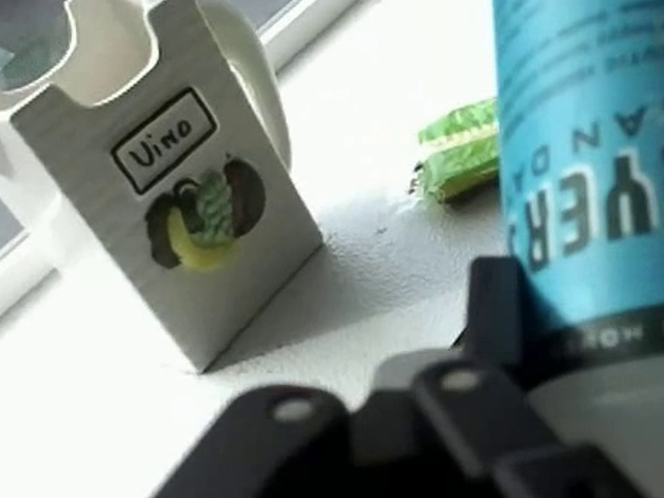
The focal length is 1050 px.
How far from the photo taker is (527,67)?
0.158 metres

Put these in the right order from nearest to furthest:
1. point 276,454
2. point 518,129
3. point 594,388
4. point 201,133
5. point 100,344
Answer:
1. point 276,454
2. point 594,388
3. point 518,129
4. point 201,133
5. point 100,344

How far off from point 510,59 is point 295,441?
7.9cm

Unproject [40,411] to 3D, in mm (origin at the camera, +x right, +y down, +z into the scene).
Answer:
(-161, 91, 632)

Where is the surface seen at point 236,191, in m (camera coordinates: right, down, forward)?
(-0.049, -0.031, 0.578)

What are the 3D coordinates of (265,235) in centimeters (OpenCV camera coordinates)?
(-3.5, -0.8, 60.1)

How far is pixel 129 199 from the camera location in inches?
21.04

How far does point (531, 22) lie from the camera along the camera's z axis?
0.158 meters

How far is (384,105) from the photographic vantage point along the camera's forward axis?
73.6 cm

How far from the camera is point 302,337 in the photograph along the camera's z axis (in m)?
0.584

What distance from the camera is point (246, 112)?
1.886ft

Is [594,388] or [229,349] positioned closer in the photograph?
[594,388]

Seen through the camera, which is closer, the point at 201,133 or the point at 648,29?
the point at 648,29

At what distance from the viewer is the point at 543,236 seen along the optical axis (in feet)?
0.482

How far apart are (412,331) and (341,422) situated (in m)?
0.435

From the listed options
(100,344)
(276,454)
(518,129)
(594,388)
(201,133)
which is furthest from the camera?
(100,344)

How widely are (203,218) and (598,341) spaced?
0.443 m

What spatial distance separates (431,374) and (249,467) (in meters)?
0.026

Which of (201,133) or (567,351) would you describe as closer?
(567,351)

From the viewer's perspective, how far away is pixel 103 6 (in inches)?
22.68

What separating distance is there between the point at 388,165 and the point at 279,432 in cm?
56.9

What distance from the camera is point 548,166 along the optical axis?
0.488 feet
